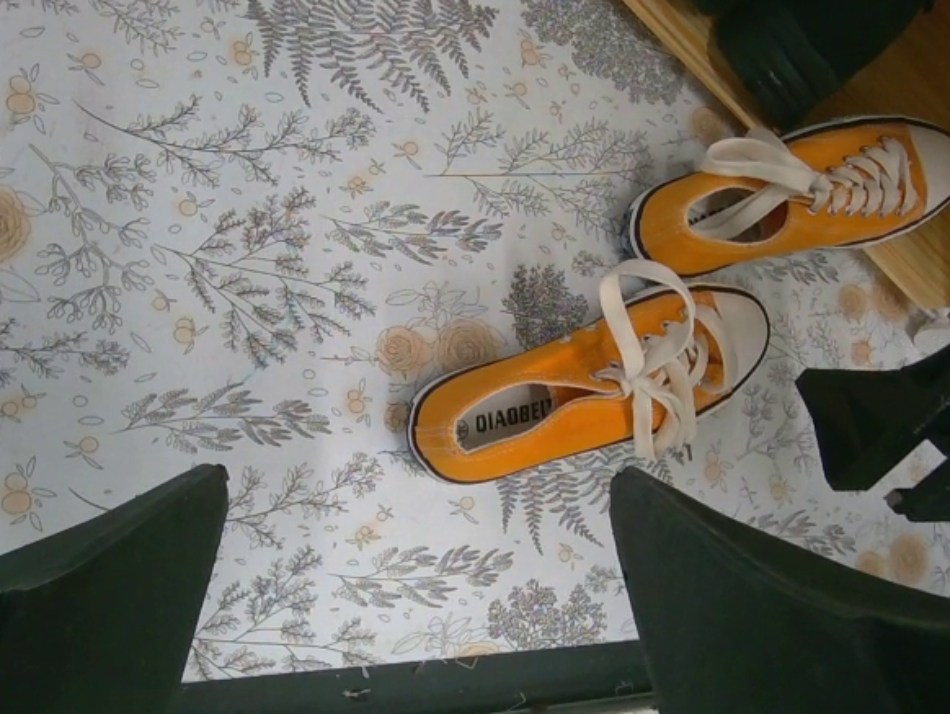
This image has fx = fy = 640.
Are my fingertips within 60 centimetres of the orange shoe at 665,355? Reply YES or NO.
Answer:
YES.
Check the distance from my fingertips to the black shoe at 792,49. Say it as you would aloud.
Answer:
Forty-one centimetres.
